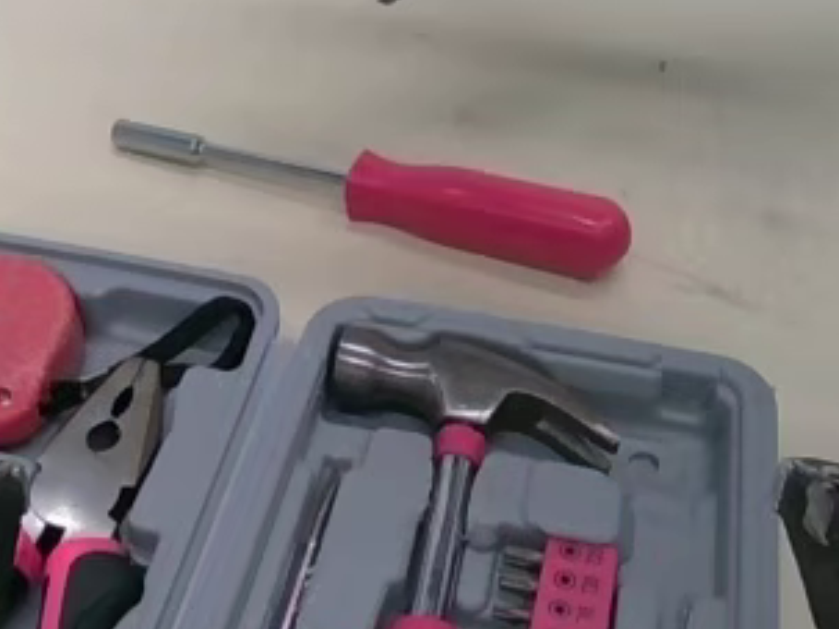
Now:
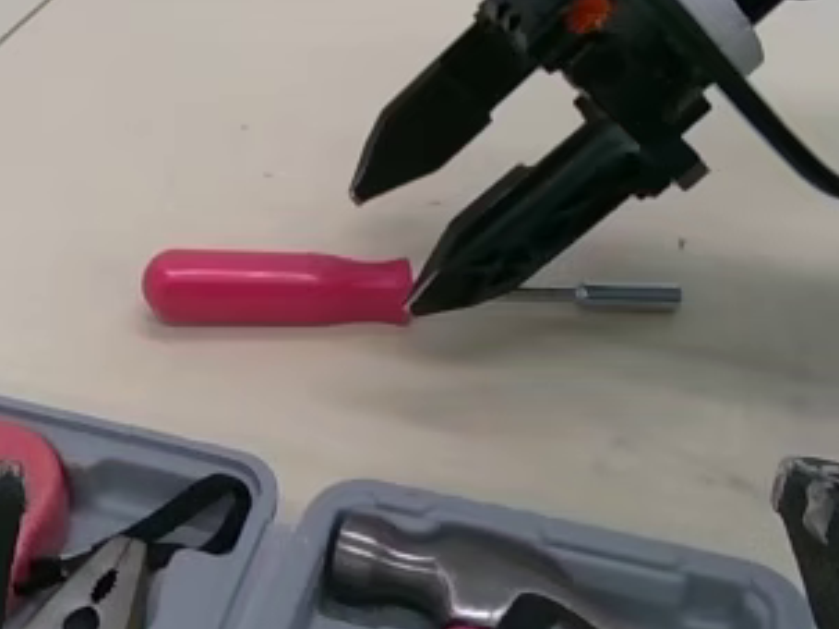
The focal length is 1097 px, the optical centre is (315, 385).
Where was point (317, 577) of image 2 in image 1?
[319, 386]
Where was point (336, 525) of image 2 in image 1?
[335, 338]
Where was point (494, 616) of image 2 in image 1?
[484, 414]
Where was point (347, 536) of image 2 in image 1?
[346, 348]
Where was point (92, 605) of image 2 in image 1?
[113, 419]
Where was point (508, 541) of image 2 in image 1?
[496, 347]
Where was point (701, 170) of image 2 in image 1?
moved
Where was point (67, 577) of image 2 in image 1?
[87, 397]
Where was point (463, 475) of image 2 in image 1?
[453, 291]
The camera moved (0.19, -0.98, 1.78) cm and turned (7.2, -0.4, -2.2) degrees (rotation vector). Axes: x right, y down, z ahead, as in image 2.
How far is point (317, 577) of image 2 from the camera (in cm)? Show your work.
Match in image 1: (319, 386)
Lens distortion: small
Without the rotation = (319, 386) rotated by (-7.2, 0.4, 2.2) degrees = (324, 525)
Shift in y = 525 - 577 = -52 px
Pixels from centre = 525 - 385 = 140 px
Depth = (focal length × move down - pixels from centre × move ahead) / shift = (1097 × (-0.98) - 140 × 1.78) / (-52) = (-1075.06 - 249.2) / (-52) = -1324.26 / (-52) = 25.5 cm
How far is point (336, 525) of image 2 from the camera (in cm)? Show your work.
Match in image 1: (335, 338)
Lens distortion: small
Without the rotation = (335, 338) rotated by (-7.2, 0.4, 2.2) degrees = (342, 477)
Shift in y = 477 - 525 = -48 px
Pixels from centre = 477 - 385 = 92 px
Depth = (focal length × move down - pixels from centre × move ahead) / shift = (1097 × (-0.98) - 92 × 1.78) / (-48) = (-1075.06 - 163.76) / (-48) = -1238.82 / (-48) = 25.8 cm
